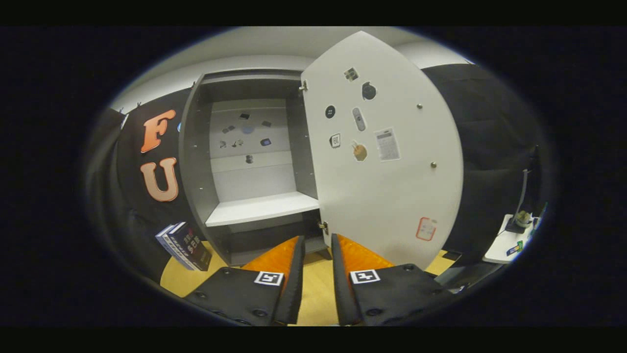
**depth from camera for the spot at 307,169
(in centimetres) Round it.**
61 centimetres

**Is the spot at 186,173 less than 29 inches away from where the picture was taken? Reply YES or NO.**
YES

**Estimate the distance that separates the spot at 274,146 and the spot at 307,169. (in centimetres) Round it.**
24 centimetres

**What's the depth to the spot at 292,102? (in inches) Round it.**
25 inches

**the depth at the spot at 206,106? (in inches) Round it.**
19 inches

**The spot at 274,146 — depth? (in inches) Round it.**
28 inches

